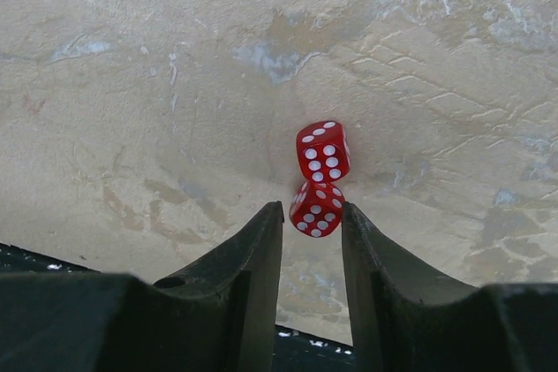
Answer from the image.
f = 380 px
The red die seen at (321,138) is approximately 1.8 centimeters in width.
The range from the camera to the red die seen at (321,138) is 13.4 centimeters.
